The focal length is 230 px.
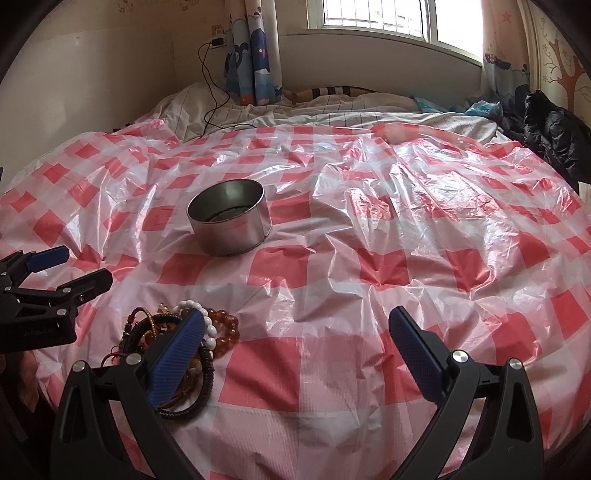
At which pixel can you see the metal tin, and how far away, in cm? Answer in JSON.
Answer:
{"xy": [229, 227], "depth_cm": 22.8}

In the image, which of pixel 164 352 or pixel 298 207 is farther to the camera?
pixel 298 207

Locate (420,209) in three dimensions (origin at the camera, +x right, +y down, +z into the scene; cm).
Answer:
(16.8, -5.3, 27.5)

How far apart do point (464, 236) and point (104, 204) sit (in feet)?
1.94

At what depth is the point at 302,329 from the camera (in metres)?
0.16

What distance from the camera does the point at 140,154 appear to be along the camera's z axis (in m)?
0.46

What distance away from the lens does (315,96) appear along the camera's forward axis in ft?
2.88

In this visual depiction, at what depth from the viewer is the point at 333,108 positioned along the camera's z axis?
761 mm

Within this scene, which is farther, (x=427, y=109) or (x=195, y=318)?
(x=427, y=109)

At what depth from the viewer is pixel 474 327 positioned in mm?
134

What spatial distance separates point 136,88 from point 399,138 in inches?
43.16

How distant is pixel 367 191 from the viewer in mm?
316

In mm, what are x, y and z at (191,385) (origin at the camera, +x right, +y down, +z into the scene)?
(-75, 99, 129)

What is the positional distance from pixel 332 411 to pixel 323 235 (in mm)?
170

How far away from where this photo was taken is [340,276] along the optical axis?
196 millimetres

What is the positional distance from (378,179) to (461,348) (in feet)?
0.96

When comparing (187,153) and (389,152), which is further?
(187,153)

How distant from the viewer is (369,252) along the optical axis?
0.23 meters
